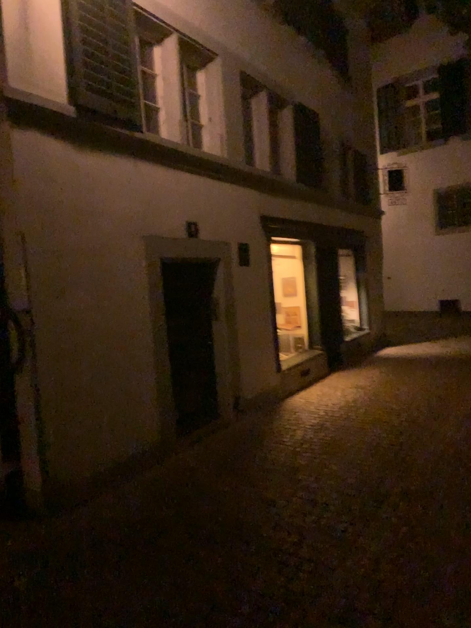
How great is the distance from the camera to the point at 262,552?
311cm

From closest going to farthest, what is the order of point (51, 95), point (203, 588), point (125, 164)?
point (203, 588), point (51, 95), point (125, 164)

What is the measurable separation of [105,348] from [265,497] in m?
1.71

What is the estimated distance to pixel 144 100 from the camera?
4.73 m

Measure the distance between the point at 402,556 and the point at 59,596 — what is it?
74.8 inches

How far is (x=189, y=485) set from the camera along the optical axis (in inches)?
164

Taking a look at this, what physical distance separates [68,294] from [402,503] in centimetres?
285

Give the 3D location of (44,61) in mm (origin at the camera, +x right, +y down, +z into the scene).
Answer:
(-1373, -1773, 3760)

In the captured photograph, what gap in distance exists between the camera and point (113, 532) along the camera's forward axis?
3416 millimetres

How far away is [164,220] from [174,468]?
2.29 m

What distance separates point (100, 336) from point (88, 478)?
110 cm

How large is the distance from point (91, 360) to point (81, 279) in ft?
2.09

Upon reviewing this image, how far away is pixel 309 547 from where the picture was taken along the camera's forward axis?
316 cm

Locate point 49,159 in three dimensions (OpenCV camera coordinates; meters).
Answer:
(-1.34, -1.06, 3.76)

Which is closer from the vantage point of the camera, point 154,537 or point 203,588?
point 203,588

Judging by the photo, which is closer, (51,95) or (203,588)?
(203,588)

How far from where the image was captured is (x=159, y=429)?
16.0ft

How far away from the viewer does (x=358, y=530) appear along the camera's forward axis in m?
3.34

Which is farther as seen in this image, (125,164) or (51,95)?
(125,164)

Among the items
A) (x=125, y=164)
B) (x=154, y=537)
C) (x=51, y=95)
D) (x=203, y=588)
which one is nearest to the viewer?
(x=203, y=588)

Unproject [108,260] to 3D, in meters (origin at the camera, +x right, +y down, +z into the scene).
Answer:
(-1.04, -0.39, 4.30)

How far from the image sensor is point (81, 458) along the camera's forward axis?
3945 millimetres

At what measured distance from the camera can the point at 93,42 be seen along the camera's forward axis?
4.05 meters
